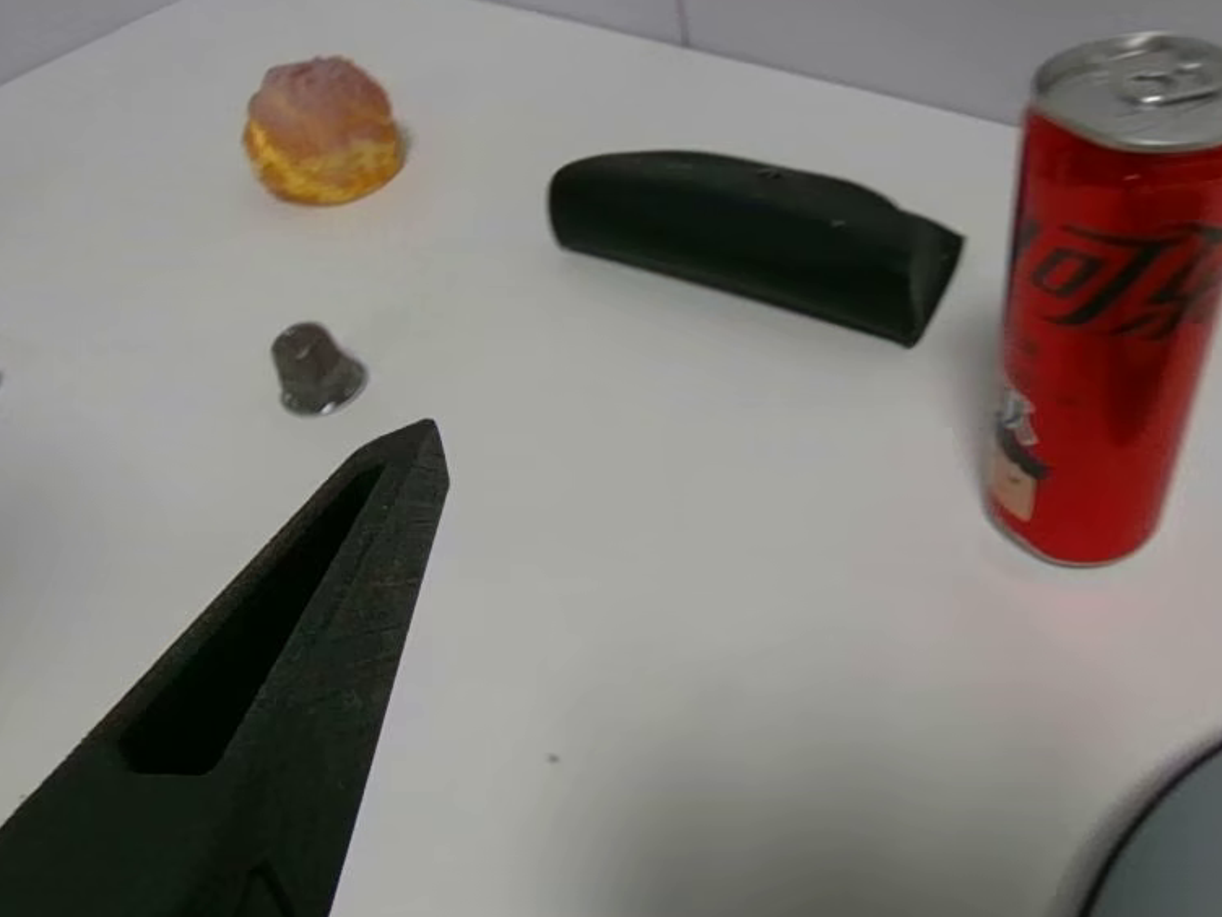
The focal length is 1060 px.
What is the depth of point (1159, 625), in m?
0.331
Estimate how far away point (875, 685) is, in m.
0.324
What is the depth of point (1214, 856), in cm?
25.6
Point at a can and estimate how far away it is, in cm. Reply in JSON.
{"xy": [1152, 104], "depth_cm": 23.3}
